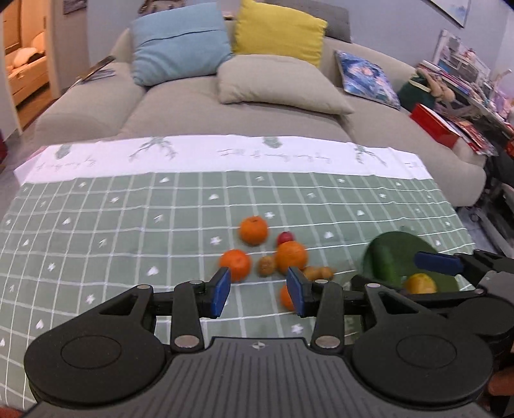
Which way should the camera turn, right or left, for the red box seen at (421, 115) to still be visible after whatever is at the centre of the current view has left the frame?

right

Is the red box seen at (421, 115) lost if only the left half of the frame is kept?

yes

